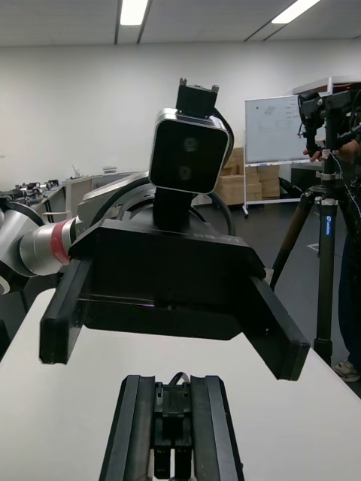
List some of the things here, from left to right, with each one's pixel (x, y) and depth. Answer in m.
- black video camera: [190, 147], 0.167 m
- brown cardboard box: [230, 189], 4.899 m
- brown cardboard box: [233, 170], 5.081 m
- brown cardboard box: [240, 167], 5.054 m
- brown cardboard box: [250, 170], 4.843 m
- brown cardboard box: [253, 179], 4.870 m
- brown cardboard box: [265, 173], 4.922 m
- brown cardboard box: [270, 188], 4.986 m
- white whiteboard: [273, 125], 4.304 m
- black camera tripod: [332, 192], 0.899 m

